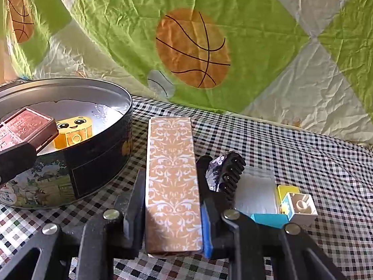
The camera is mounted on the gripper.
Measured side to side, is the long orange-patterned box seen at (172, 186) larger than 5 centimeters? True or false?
false

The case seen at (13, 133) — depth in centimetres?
11.9 centimeters

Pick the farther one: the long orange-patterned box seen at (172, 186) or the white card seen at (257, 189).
the white card

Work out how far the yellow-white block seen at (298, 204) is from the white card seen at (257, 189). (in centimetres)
5.5 centimeters

